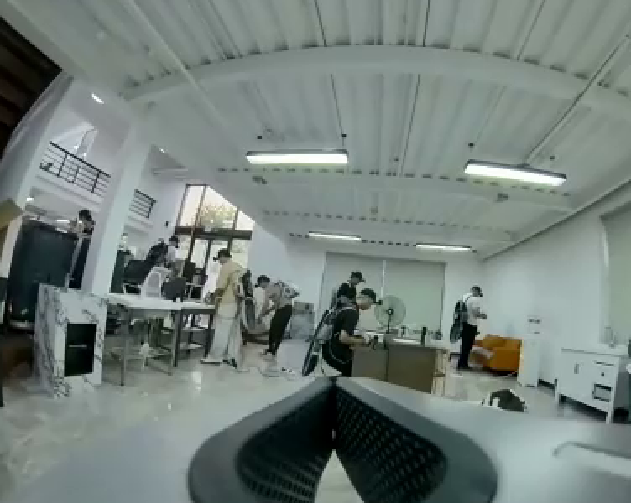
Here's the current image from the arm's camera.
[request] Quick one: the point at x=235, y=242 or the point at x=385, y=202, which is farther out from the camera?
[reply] It's the point at x=235, y=242.
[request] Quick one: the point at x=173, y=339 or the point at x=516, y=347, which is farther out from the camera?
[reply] It's the point at x=516, y=347.
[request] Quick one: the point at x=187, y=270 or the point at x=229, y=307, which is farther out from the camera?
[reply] It's the point at x=187, y=270.
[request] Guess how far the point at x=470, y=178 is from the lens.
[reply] That's 3.04m.
